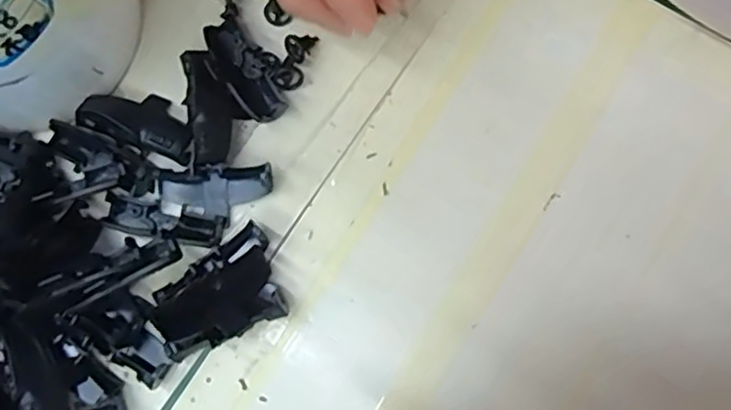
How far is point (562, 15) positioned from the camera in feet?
0.777

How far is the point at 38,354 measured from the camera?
215 millimetres

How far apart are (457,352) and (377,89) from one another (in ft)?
0.319

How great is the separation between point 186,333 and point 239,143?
0.070 metres

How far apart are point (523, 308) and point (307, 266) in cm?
7.6

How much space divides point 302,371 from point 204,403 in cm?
3.5

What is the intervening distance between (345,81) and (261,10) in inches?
1.67

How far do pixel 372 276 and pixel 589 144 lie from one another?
3.47 inches

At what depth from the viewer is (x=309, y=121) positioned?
23.6cm

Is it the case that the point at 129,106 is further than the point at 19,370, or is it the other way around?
the point at 129,106

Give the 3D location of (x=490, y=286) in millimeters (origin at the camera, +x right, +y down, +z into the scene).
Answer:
(43, 28, 222)

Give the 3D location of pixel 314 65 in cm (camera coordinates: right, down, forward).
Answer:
(-1.9, -5.1, 23.9)

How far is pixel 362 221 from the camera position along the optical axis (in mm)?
230

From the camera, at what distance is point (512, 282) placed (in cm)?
22.3

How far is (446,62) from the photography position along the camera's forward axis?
237 millimetres

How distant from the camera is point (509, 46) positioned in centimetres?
23.6

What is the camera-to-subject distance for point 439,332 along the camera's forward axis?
0.220m

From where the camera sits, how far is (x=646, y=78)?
230 millimetres

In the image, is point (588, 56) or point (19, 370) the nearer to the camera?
point (19, 370)

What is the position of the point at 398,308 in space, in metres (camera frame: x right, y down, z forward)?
(0.011, 0.036, 0.223)
